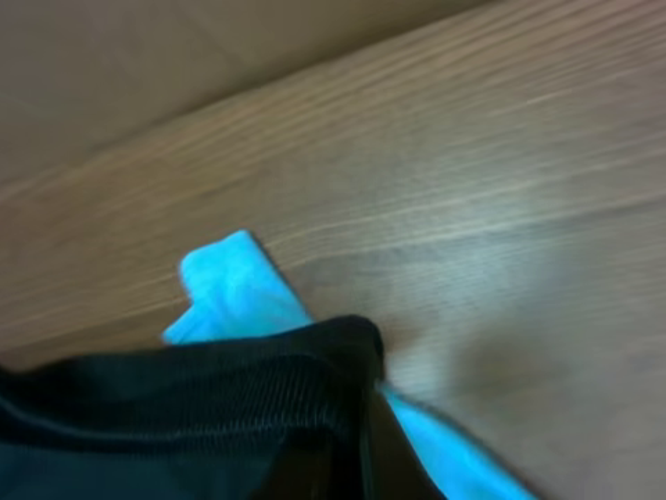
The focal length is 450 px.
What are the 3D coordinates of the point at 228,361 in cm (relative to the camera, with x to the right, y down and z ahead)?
(-7.3, 7.9, 31.9)

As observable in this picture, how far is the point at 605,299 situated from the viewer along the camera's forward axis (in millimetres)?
265

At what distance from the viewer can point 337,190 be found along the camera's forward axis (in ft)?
1.079

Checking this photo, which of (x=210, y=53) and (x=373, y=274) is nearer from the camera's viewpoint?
(x=373, y=274)

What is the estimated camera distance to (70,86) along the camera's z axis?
331 millimetres

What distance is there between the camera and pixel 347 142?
0.332 meters

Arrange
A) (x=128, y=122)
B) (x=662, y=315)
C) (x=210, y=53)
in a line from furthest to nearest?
1. (x=128, y=122)
2. (x=210, y=53)
3. (x=662, y=315)

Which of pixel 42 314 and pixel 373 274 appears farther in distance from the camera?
pixel 42 314

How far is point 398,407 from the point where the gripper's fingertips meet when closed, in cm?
21.3

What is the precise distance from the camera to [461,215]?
0.299m

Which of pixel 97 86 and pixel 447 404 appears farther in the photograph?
pixel 97 86

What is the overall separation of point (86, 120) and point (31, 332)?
0.626 feet

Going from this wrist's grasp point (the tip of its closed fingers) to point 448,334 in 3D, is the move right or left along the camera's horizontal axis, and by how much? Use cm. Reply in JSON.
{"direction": "right", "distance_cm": 7.3}

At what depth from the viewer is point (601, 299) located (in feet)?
0.873

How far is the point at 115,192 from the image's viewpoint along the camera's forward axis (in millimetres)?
391

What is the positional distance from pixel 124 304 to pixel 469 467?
0.943 ft

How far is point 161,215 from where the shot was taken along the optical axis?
37.4cm

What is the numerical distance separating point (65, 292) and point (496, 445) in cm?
36.1

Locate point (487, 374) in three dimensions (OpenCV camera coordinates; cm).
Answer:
(9.8, 7.8, 28.1)

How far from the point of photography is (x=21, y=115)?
0.352 metres

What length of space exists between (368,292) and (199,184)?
166 millimetres

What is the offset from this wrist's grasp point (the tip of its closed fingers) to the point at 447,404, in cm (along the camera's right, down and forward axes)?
(7.1, 6.4, 19.0)

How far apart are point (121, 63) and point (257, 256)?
0.167 metres

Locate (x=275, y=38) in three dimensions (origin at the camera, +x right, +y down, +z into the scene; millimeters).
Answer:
(-43, -158, 335)

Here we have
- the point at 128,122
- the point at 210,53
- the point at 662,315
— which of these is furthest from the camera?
the point at 128,122

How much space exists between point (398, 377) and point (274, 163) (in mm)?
182

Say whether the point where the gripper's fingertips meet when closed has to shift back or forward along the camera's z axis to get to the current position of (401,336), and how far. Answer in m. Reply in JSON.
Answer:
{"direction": "forward", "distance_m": 0.206}
